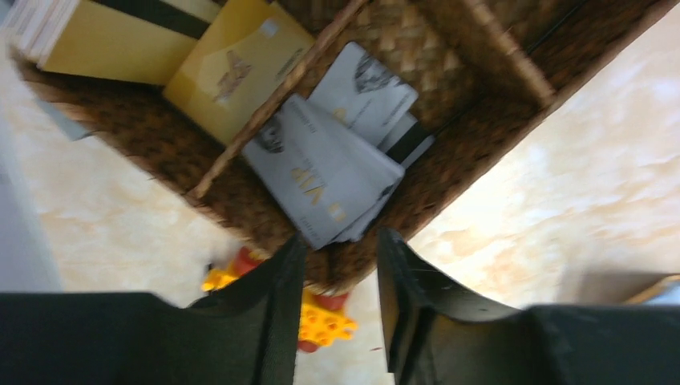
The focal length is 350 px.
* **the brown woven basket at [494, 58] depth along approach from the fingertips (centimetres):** 7.3
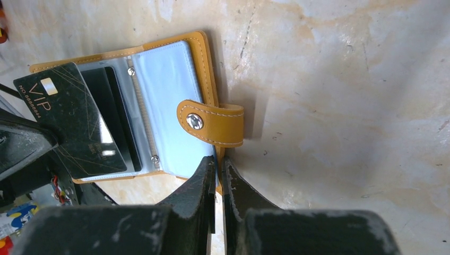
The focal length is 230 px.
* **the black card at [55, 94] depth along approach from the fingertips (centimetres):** 4.4
